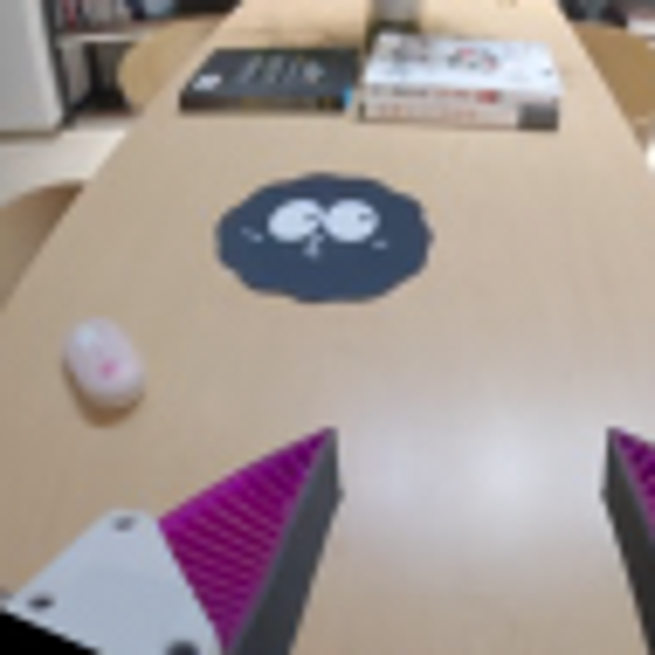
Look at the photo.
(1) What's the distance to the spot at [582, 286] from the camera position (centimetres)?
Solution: 52.8
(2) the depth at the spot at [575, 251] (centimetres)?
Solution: 56.3
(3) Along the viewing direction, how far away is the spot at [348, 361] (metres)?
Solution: 0.493
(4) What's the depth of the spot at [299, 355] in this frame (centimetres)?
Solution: 50.2
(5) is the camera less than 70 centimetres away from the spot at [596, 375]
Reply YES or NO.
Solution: YES.
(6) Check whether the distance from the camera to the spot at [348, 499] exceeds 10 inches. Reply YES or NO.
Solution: YES.
